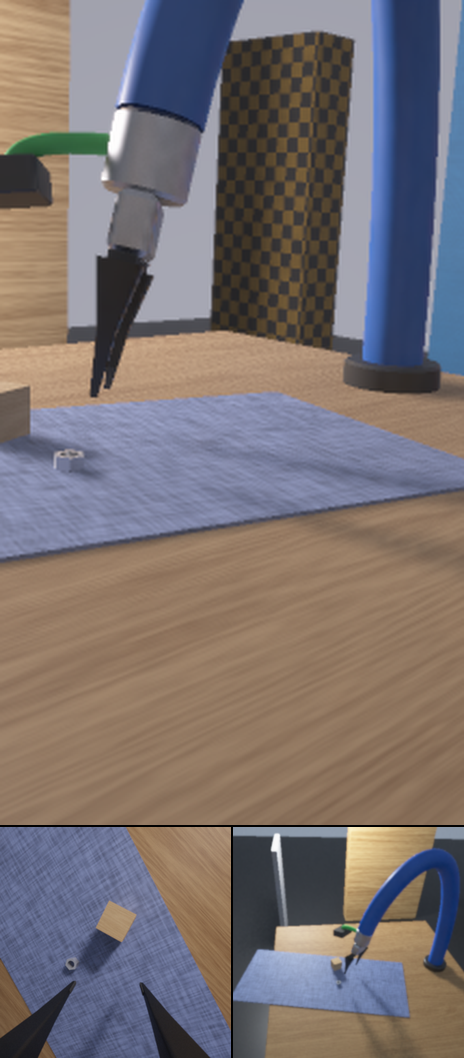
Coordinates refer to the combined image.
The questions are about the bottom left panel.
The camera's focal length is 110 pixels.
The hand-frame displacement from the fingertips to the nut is 0.06m to the left, 0.00m up and 0.04m forward.
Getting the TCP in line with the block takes 0.01m to the right and 0.07m up.
